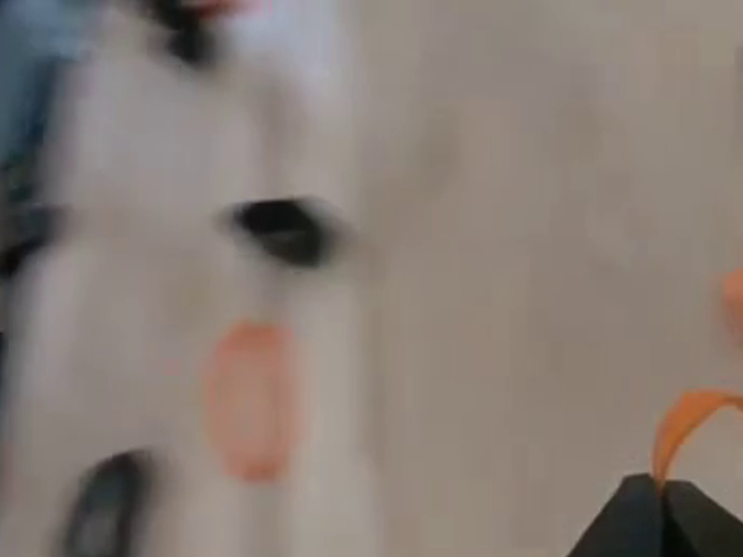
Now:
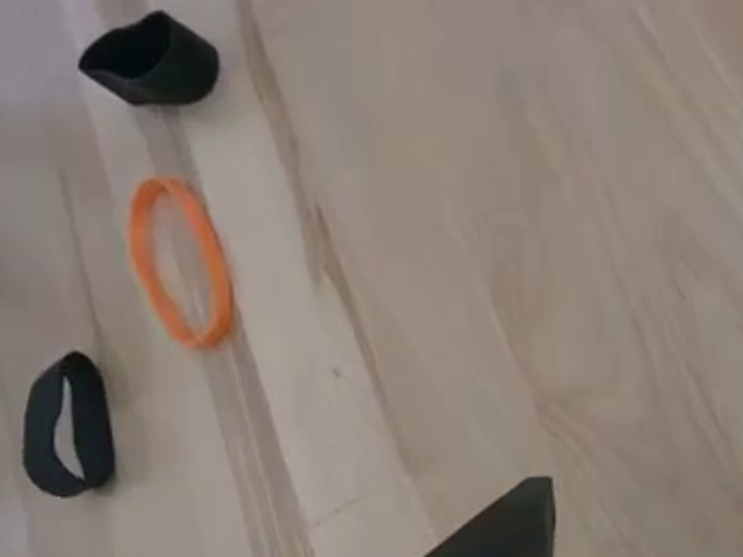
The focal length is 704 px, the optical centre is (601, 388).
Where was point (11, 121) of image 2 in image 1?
[150, 234]
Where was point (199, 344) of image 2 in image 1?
[244, 474]
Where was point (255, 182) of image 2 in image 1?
[335, 348]
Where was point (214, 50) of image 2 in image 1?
[341, 235]
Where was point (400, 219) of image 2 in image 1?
[448, 418]
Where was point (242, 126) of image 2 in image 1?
[339, 298]
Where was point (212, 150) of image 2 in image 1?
[307, 310]
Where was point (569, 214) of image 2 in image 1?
[589, 460]
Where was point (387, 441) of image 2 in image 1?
out of view
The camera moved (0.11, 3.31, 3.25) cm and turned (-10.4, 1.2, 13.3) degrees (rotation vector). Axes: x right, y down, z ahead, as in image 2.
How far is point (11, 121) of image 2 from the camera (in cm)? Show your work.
Same point in image 1: (150, 234)
Lens distortion: too large to triangulate
Depth by eye ≈ 31.6 cm
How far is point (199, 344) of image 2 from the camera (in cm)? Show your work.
Same point in image 1: (244, 474)
Lens distortion: small
With the camera's turn undone = (244, 474) rotated by (10.4, -1.2, -13.3) degrees = (246, 428)
Disparity in y = 428 - 344 = 84 px
Pixels from centre = 428 - 388 = 40 px
Depth = (focal length * move down - pixels from centre * move ahead) / disparity = (704 * 3.31 - 40 * 3.25) / 84 = (2330.24 - 130) / 84 = 2200.24 / 84 = 26.2 cm
